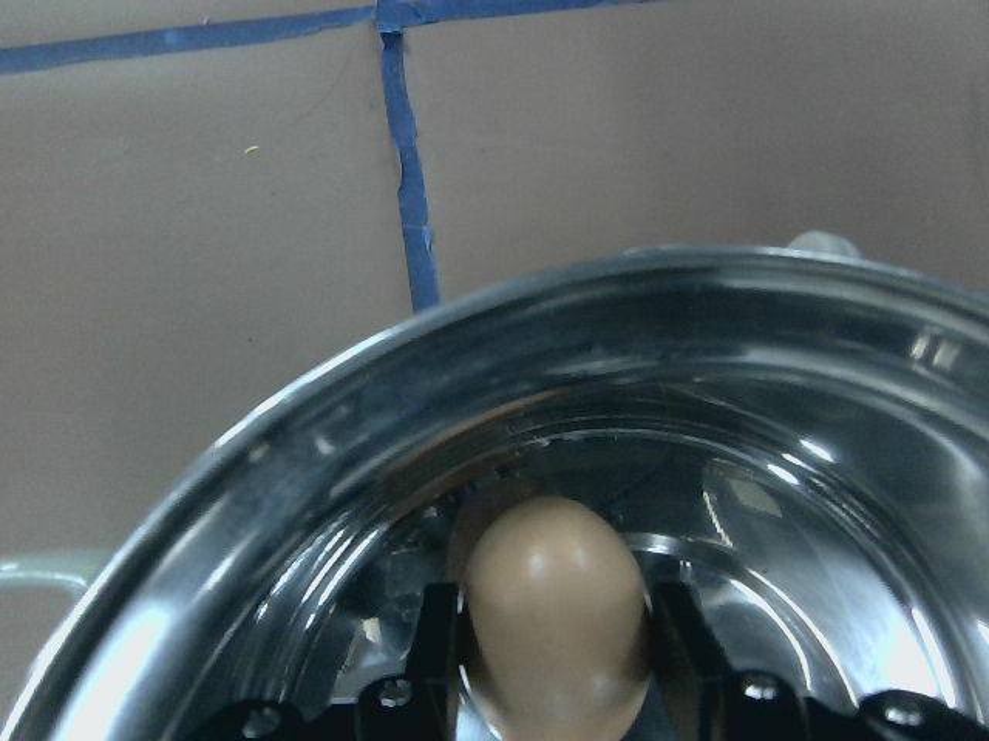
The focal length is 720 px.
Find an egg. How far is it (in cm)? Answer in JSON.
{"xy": [553, 593], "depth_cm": 13.8}
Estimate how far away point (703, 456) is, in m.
0.192
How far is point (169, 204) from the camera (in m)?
0.249
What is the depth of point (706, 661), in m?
0.121
